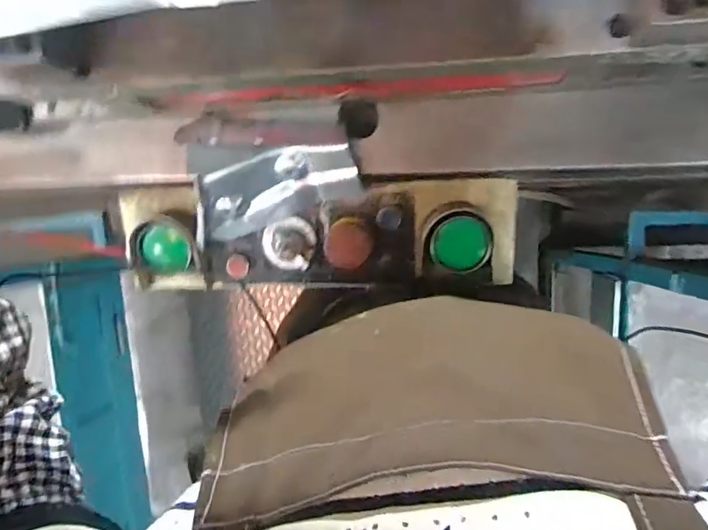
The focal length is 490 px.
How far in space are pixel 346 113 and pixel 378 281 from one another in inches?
8.34

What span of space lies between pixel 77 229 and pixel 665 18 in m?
1.118

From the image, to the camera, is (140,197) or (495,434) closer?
(495,434)

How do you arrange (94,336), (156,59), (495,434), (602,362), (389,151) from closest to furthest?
(495,434) < (602,362) < (156,59) < (389,151) < (94,336)

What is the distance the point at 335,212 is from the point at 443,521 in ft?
1.418

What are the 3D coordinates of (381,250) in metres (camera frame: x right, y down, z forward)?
(0.036, -0.019, 0.623)

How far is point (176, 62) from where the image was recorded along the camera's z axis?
1.514 ft

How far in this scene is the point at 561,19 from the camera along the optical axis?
1.404 feet

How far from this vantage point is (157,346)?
63.26 inches

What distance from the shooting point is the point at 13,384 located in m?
0.349

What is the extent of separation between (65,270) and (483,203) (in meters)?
0.827

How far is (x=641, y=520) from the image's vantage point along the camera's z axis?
0.702 feet

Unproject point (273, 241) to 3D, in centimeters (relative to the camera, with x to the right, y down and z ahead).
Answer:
(-10.3, -3.0, 62.0)

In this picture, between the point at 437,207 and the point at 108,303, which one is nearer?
the point at 437,207

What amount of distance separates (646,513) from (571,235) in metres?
1.010

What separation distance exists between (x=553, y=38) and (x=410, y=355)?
0.993 ft

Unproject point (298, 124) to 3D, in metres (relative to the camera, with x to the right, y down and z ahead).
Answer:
(-0.064, -0.164, 0.566)

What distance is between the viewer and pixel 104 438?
1.030 metres

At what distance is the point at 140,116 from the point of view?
58.8 centimetres

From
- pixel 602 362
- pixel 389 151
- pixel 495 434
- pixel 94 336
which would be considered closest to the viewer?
pixel 495 434

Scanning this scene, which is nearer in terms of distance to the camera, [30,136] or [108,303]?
[30,136]

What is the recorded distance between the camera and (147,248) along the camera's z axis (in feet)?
2.180

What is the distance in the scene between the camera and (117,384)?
3.554 ft
